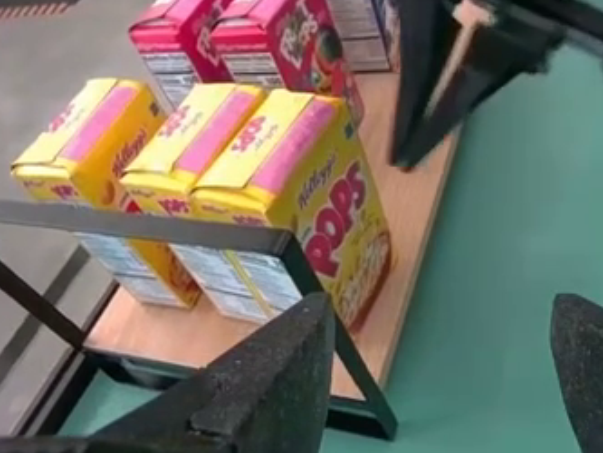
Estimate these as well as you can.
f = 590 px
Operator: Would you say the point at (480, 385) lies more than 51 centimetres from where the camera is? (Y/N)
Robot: N.
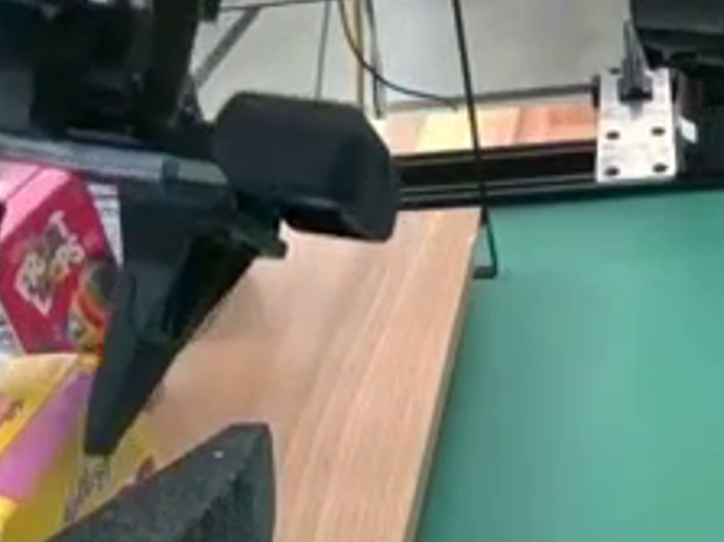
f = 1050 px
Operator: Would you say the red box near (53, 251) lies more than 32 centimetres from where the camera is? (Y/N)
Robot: Y.
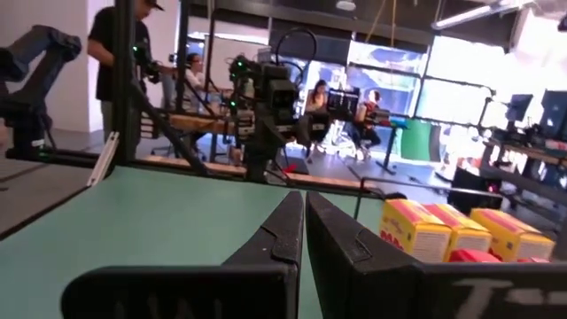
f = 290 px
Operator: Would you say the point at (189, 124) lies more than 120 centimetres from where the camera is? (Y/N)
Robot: Y.
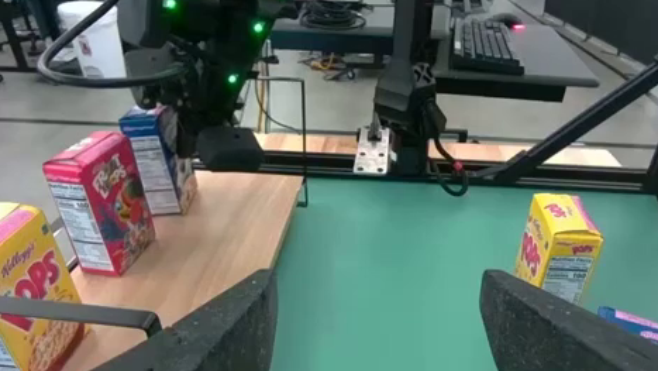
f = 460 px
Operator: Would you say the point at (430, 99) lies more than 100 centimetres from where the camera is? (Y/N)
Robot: N.
